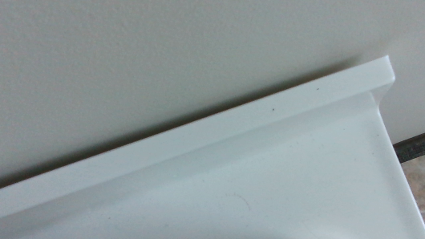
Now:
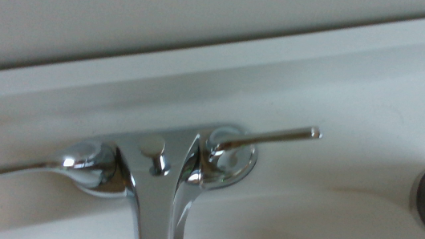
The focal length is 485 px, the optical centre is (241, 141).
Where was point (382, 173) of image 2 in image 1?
out of view
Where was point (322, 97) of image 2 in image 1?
[160, 200]
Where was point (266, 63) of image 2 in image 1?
[74, 192]
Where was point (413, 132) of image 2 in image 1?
[261, 218]
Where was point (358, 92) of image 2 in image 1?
[197, 187]
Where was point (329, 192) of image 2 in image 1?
out of view
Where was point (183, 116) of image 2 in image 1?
out of view
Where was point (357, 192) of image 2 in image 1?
out of view
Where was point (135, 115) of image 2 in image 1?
out of view
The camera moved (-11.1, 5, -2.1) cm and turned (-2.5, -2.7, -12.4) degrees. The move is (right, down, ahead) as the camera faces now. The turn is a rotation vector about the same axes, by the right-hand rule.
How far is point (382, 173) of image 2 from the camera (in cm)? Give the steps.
In image 1: out of view, so can't triangulate
Depth ≈ 36.9 cm
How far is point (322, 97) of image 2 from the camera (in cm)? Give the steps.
In image 1: (160, 200)
Lens distortion: small
Corrected for the turn = (160, 200) rotated by (2.5, 2.7, 12.4) degrees = (175, 162)
Disparity in x = 175 - 322 = -147 px
Pixels from centre = 175 - 241 = -66 px
Depth = (focal length * move right - pixels from centre * move ahead) / disparity = (485 * (-11.1) - (-66) * (-2.1)) / (-147) = (-5383.5 - 138.6) / (-147) = -5522.1 / (-147) = 37.6 cm
